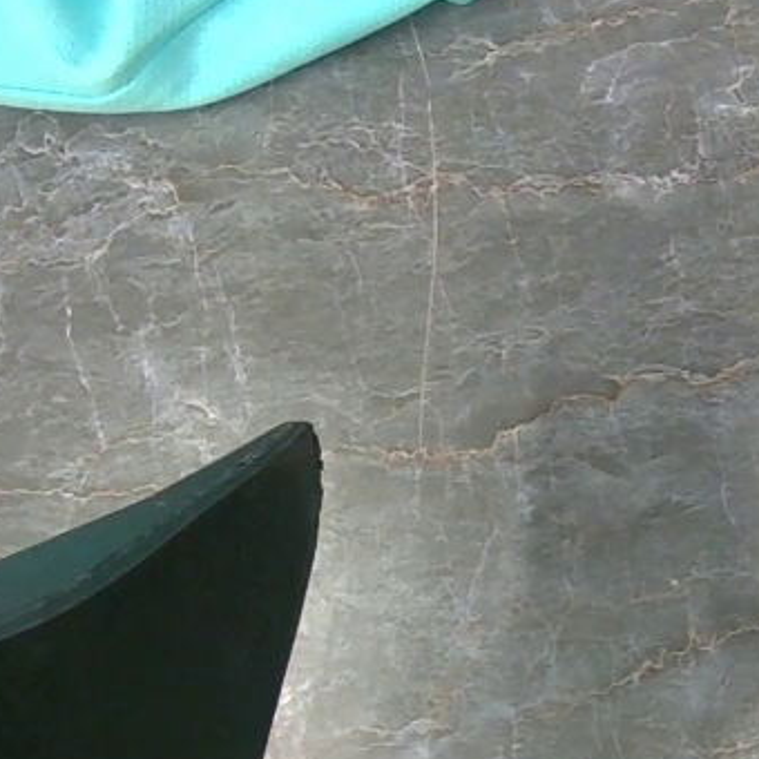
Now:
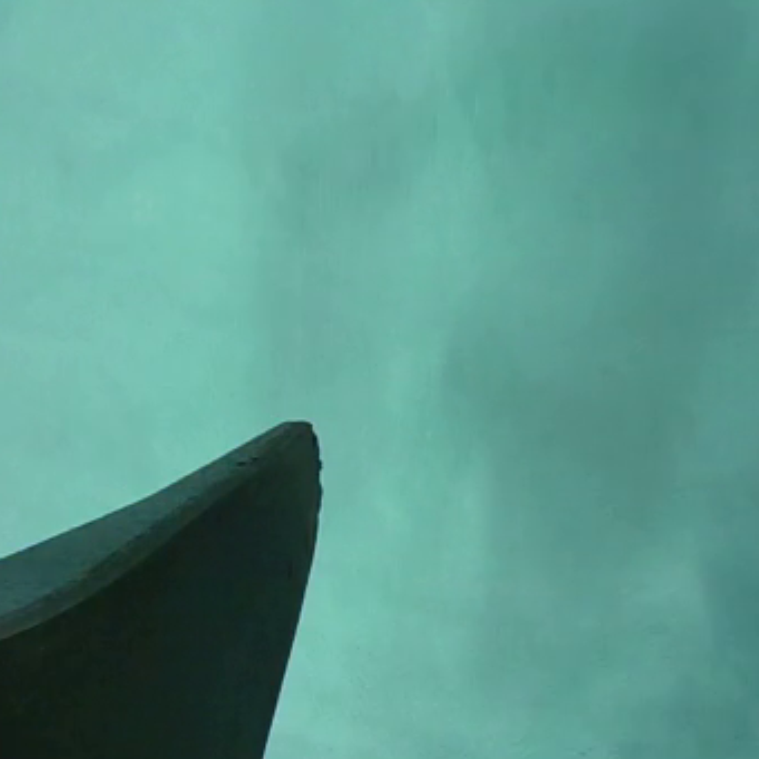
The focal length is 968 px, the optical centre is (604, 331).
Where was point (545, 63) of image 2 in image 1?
[469, 279]
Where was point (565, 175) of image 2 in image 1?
[488, 367]
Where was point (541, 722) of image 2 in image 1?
out of view
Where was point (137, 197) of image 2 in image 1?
[118, 405]
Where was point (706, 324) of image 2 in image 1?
[613, 486]
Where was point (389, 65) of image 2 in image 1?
[341, 287]
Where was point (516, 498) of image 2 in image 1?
[452, 660]
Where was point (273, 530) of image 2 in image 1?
on the gripper
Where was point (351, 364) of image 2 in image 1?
hidden
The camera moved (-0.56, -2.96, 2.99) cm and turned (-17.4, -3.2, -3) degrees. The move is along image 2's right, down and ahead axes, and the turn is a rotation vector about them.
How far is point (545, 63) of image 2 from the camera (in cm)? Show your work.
In image 1: (469, 279)
Lens distortion: small
Corrected for the turn = (469, 279) rotated by (17.4, 3.2, 3) degrees = (528, -35)
Parallax in y = -35 - 63 = -98 px
Pixels from centre = -35 - 331 = -366 px
Depth = (focal length · move down - pixels from centre · move ahead) / parallax = (968 · (-2.96) - (-366) · 2.99) / (-98) = (-2865.28 - (-1094.34)) / (-98) = -1770.94 / (-98) = 18.1 cm
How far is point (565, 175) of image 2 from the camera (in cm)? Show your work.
In image 1: (488, 367)
Lens distortion: small
Corrected for the turn = (488, 367) rotated by (17.4, 3.2, 3) degrees = (546, 62)
Parallax in y = 62 - 175 = -113 px
Pixels from centre = 62 - 331 = -269 px
Depth = (focal length · move down - pixels from centre · move ahead) / parallax = (968 · (-2.96) - (-269) · 2.99) / (-113) = (-2865.28 - (-804.31)) / (-113) = -2060.97 / (-113) = 18.2 cm
